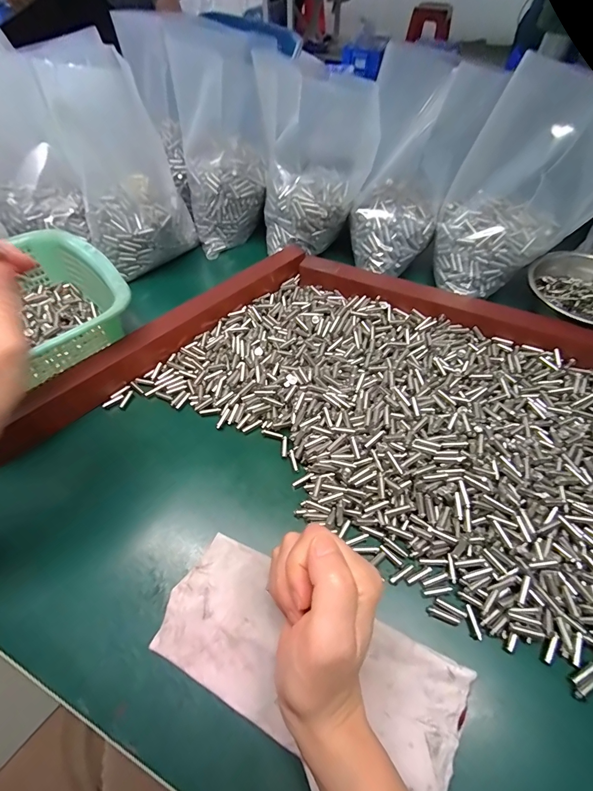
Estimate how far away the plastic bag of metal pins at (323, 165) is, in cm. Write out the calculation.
Endpoints: (301, 63), (315, 255)
Physical size ≈ 23.7 cm
Apparent size = √((315 − 301)² + (255 − 63)²) = 193 px
Focal length ≈ 360 px
Distance from the camera = focal length × physical size ÷ apparent size = 360 × 23.7 ÷ 193 = 44.2 cm
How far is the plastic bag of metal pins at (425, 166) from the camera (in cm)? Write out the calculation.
Endpoints: (448, 51), (375, 272)
Physical size ≈ 26.7 cm
Apparent size = √((448 − 375)² + (272 − 51)²) = 233 px
Distance from the camera = focal length × physical size ÷ apparent size = 360 × 26.7 ÷ 233 = 41.3 cm
